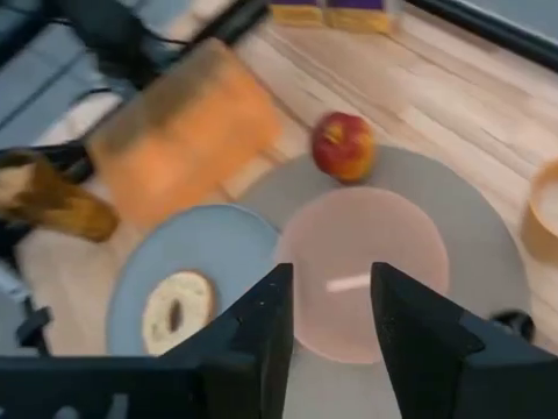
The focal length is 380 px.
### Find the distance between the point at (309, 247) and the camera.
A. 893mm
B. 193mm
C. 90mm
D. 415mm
D. 415mm

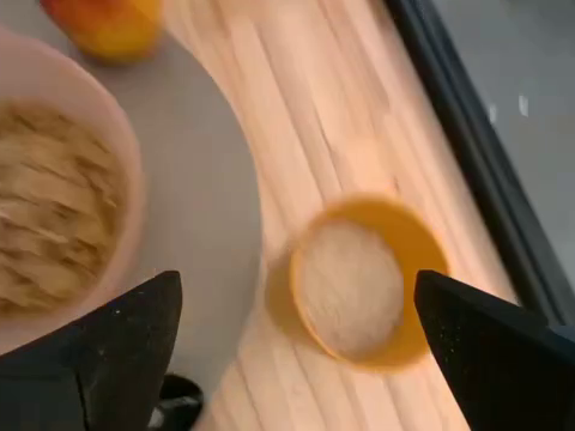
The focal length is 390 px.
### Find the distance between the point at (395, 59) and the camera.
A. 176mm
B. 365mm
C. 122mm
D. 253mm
B. 365mm

